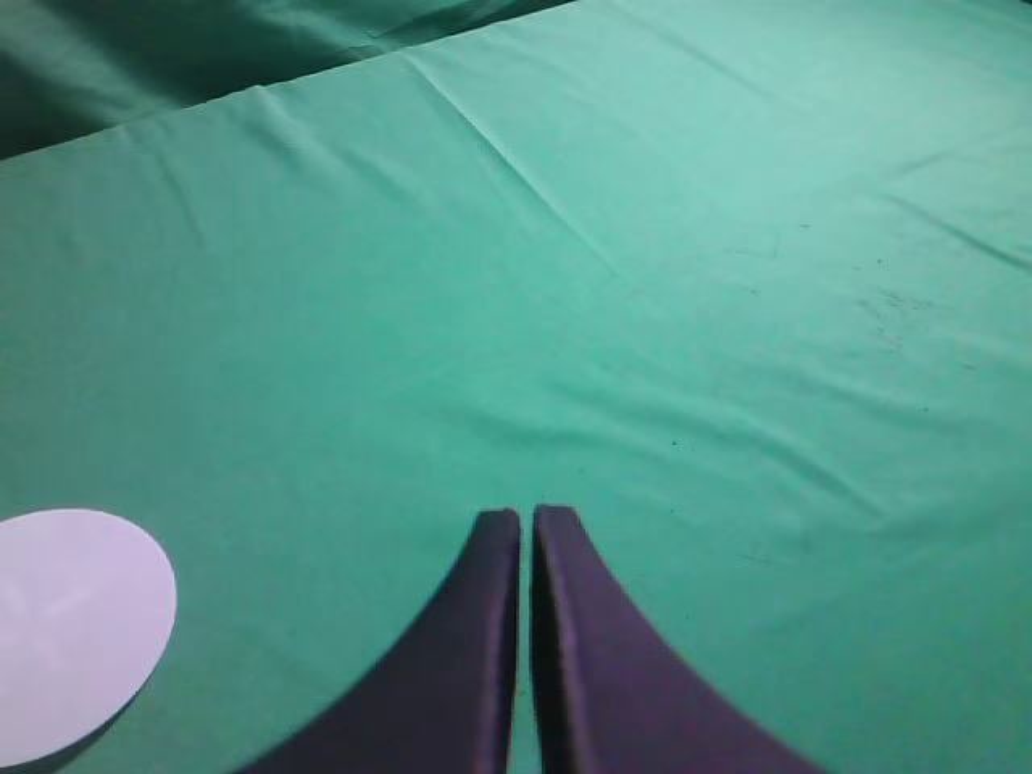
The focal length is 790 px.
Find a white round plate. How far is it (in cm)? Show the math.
Location: (87, 581)
Opposite edges: (87, 510), (87, 734)
Size in the image = 734 − 510 = 224 px
True size ≈ 10.6 cm
Depth = focal length × true size / size in the image = 790 × 10.6 / 224 = 37.4 cm
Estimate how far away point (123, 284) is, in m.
0.505
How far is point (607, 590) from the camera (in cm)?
9.2
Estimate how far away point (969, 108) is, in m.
0.627
